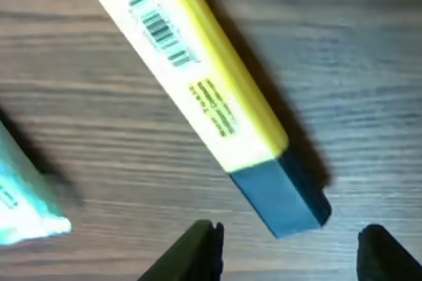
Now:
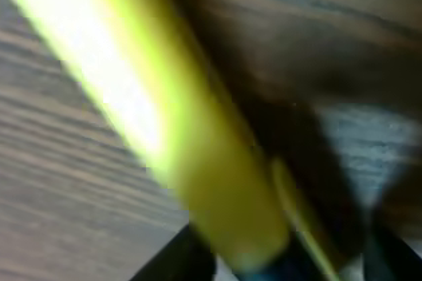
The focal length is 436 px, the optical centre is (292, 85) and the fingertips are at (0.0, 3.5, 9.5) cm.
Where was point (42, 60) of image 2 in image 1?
[118, 95]
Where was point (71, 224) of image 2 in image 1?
[153, 205]
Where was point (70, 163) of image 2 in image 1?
[144, 161]
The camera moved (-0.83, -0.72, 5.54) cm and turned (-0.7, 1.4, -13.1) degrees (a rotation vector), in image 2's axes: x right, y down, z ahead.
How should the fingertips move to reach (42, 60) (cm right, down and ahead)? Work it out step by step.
Match in image 1: (118, 95)
Lens distortion: small
Corrected for the turn = (118, 95) rotated by (0.7, -1.4, 13.1) degrees = (108, 48)
Disparity in x = 108 − 42 = 66 px
Pixels from centre = 108 − 292 = -184 px
Depth = (focal length × move right − pixels from centre × move ahead) ÷ disparity = (436 × (-0.83) − (-184) × 5.54) ÷ 66 = (-361.88 − (-1019.36)) ÷ 66 = 657.48 ÷ 66 = 10.0 cm
Right of the camera = (x − centre x) × depth ÷ focal length = (42 − 292) × 10.0 ÷ 436 = -5.7 cm
Down from the camera = (y − centre y) × depth ÷ focal length = (60 − 85) × 10.0 ÷ 436 = -0.6 cm
From the fingertips = (right, down, depth) − fingertips = (-5.7, -0.6, 10.0) − (0.0, 3.5, 9.5) = (-5.7, -4.1, 0.5) cm
Between the fingers? no
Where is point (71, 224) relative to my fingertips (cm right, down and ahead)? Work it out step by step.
Match in image 1: (153, 205)
Lens distortion: small
Corrected for the turn = (153, 205) rotated by (0.7, -1.4, 13.1) degrees = (118, 164)
Disparity in y = 164 − 224 = -60 px
Pixels from centre = 164 − 85 = 79 px
Depth = (focal length × move down − pixels from centre × move ahead) ÷ disparity = (436 × (-0.72) − 79 × 5.54) ÷ (-60) = (-313.92 − 437.66) ÷ (-60) = -751.58 ÷ (-60) = 12.5 cm
Right of the camera = (x − centre x) × depth ÷ focal length = (71 − 292) × 12.5 ÷ 436 = -6.3 cm
Down from the camera = (y − centre y) × depth ÷ focal length = (224 − 85) × 12.5 ÷ 436 = 4.0 cm
From the fingertips = (right, down, depth) − fingertips = (-6.3, 4.0, 12.5) − (0.0, 3.5, 9.5) = (-6.3, 0.5, 3.0) cm
Between the fingers? no
